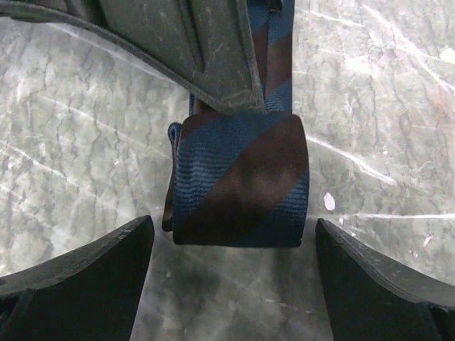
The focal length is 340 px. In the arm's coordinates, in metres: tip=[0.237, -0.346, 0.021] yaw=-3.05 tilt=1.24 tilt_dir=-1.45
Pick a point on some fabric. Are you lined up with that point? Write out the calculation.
Fabric: at (235, 205)
Where the gripper would land if lowered vertically: (233, 226)
Offset right in the image: about 0.004 m
Offset up in the image: about 0.000 m
Image right, in the arm's axes = (cos(yaw), sin(yaw)) = (cos(-3.05), sin(-3.05)) = (-0.996, -0.091)
Image up, in the arm's axes = (-sin(yaw), cos(yaw)) = (0.091, -0.996)
Move = offset right * image right + offset up * image up = 0.004 * (-0.996, -0.091) + 0.000 * (0.091, -0.996) = (-0.004, 0.000) m
Target = tip + move = (0.237, -0.346) + (-0.004, 0.000) = (0.233, -0.346) m
Distance to move = sqrt((-0.004)^2 + 0.000^2) = 0.004 m
Lined up (within 0.02 m)? 0.004 < 0.02, so yes
